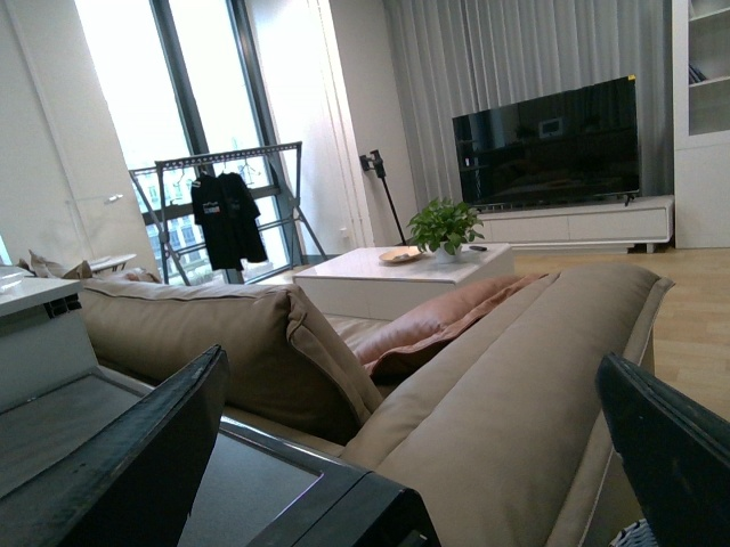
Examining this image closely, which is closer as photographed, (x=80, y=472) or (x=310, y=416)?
(x=80, y=472)

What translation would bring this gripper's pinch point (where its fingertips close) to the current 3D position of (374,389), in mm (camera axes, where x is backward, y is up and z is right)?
(-721, -178, 7)

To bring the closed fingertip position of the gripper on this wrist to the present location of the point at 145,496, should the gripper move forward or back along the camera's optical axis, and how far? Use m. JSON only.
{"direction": "back", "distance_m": 0.032}

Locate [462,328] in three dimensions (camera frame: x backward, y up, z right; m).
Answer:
(-1.012, -0.108, 0.217)

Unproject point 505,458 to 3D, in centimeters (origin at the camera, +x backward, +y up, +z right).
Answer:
(-50.1, -19.7, 15.6)

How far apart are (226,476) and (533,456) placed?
34.7 centimetres

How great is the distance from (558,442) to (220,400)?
54.9 cm

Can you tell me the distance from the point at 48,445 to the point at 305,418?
352 millimetres

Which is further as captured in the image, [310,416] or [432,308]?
[432,308]

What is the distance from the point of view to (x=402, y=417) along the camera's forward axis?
64.3 centimetres

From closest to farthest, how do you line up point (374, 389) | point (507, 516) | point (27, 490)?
1. point (27, 490)
2. point (507, 516)
3. point (374, 389)

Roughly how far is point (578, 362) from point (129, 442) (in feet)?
2.412

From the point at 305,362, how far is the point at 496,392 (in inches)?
10.93

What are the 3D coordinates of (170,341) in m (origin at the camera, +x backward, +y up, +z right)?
(-0.795, -0.107, -0.341)

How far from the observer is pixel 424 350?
40.85 inches

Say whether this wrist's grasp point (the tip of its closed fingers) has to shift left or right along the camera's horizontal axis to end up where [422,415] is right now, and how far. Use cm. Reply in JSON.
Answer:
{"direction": "right", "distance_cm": 7.1}

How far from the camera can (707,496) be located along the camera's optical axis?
0.233 feet

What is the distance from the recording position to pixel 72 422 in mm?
494

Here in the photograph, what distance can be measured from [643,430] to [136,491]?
0.288 feet

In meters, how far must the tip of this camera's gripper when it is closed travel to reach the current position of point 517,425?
0.503

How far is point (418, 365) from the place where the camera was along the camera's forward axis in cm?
107.1

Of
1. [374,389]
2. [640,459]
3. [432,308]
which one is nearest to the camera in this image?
[640,459]

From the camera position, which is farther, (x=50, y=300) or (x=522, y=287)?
(x=522, y=287)

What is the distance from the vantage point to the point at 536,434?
0.541 m

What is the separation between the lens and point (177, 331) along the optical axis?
79.0 cm

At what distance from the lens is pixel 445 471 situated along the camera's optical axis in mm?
484

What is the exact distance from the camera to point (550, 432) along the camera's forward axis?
21.74 inches
